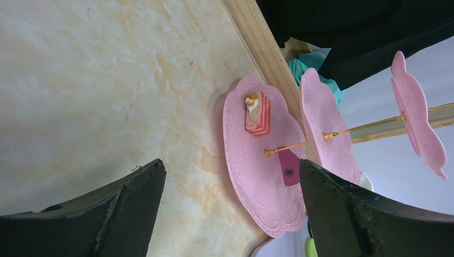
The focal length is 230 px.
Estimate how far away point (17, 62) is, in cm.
16.3
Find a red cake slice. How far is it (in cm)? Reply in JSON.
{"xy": [257, 109], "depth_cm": 35.3}
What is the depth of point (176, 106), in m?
0.268
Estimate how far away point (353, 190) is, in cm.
8.9
